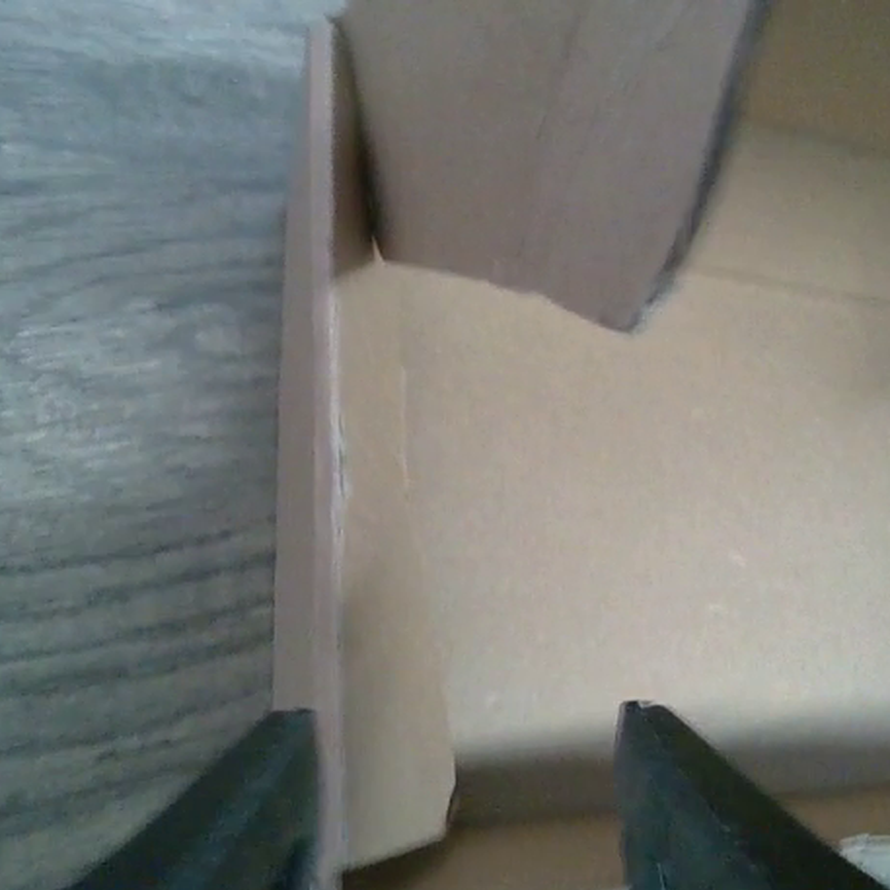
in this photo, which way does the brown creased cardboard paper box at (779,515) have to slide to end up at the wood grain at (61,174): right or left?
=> Left.
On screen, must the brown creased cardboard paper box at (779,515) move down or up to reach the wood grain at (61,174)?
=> Up.
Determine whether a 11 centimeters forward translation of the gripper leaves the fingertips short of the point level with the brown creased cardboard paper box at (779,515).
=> Yes.
